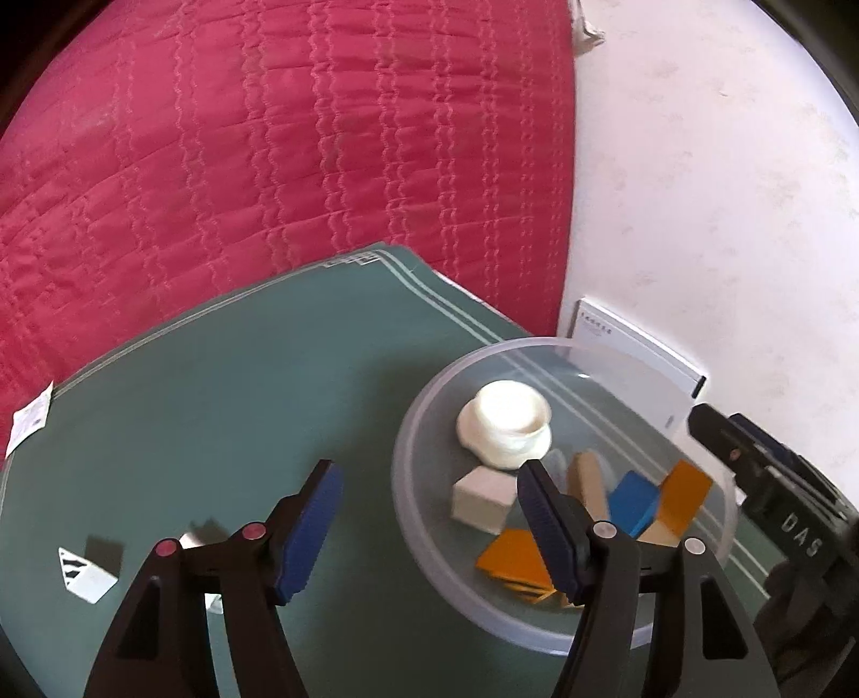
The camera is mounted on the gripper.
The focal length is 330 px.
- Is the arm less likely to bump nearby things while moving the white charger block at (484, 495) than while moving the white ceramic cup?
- yes
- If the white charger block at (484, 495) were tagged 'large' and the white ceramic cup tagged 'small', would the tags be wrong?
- yes
